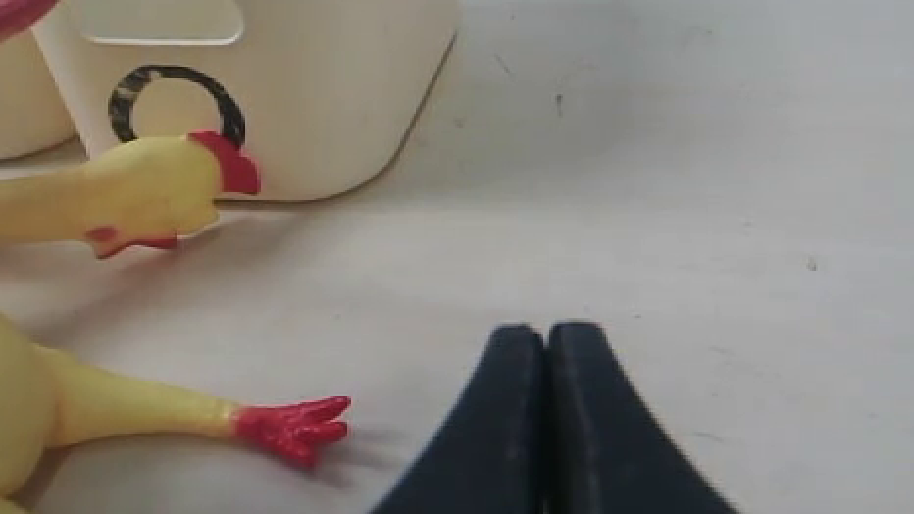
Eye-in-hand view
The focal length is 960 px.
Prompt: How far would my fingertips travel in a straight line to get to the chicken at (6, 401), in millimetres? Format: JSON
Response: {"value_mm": 258}

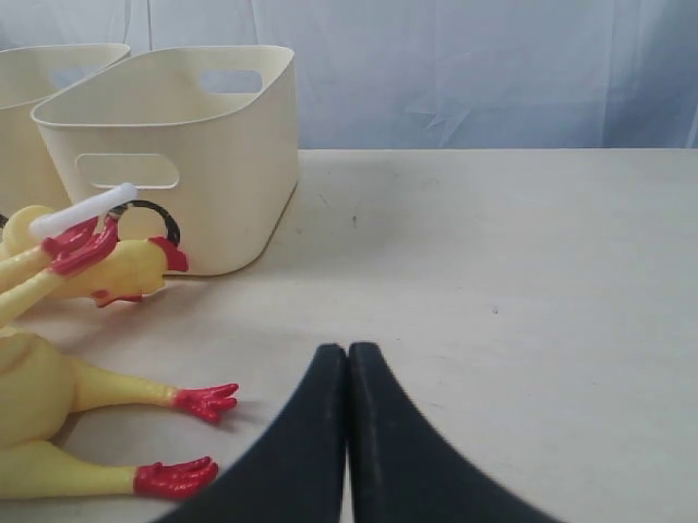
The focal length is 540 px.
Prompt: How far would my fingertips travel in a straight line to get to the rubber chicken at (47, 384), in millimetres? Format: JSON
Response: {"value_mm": 258}

